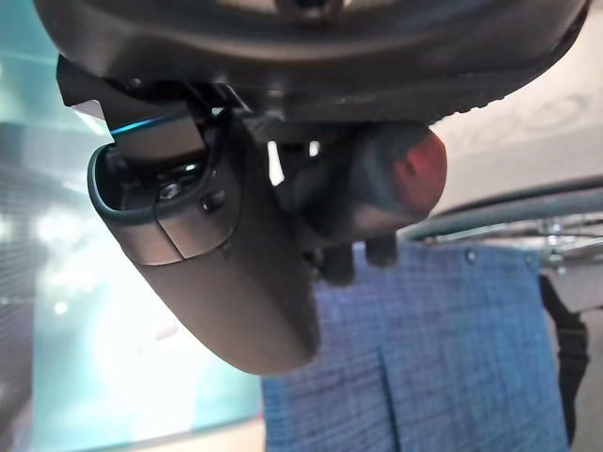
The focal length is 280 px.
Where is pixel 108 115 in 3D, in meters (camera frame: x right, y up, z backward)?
(-0.035, 0.022, -0.052)

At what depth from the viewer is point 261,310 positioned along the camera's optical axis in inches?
2.95

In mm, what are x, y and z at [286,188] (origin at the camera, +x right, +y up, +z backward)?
(-5, 16, -99)

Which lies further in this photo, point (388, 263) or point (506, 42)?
point (388, 263)

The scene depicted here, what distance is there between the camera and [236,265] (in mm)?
63

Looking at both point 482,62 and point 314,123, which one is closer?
point 482,62

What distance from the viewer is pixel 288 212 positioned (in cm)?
9.2

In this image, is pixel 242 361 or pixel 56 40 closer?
pixel 56 40

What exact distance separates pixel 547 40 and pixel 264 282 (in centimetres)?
6.9

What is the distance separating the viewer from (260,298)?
72mm

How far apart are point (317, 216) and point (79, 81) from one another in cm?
6.1

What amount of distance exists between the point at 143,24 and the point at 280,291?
0.196 ft

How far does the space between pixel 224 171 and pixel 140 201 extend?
0.018 m

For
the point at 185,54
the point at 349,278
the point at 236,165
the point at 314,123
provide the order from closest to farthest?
the point at 185,54, the point at 236,165, the point at 314,123, the point at 349,278

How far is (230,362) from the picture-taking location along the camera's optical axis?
91mm

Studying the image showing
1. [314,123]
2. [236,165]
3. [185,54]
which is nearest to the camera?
[185,54]

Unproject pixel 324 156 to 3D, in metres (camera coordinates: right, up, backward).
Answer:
(0.007, 0.024, -0.087)

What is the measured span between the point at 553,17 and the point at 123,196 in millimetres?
81

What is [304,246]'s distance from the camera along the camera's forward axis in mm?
95

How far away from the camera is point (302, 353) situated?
0.303 feet

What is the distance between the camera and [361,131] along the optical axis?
0.075 metres

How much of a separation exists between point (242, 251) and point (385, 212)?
3.7 centimetres

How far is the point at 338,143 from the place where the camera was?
0.082 m
